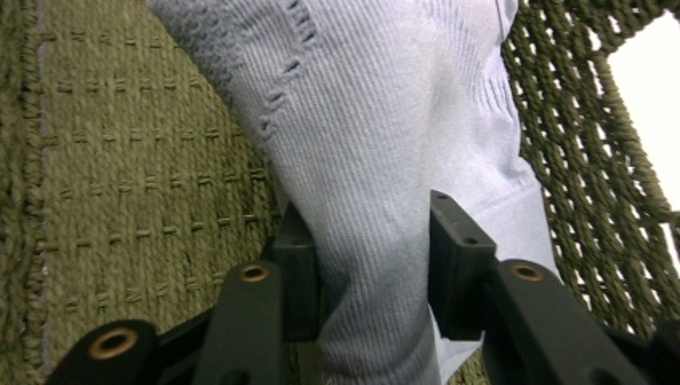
What depth would a depth sensor at the camera report for the pale blue ribbed knit cloth @ (377, 151) in m? Number only.
=> 0.074
I need to know: is pixel (587, 202) nearer the camera than pixel (372, 149) is? Write 1 for yes and 0 for no.
=> 0
Find the depth of pixel (287, 252). Report lengths in m. Number only.
=> 0.076
Estimate the camera's range to pixel (576, 156). Report lengths in m. Number only.
=> 0.175
What distance separates pixel (165, 344) from the camera in m? Number only.
=> 0.062
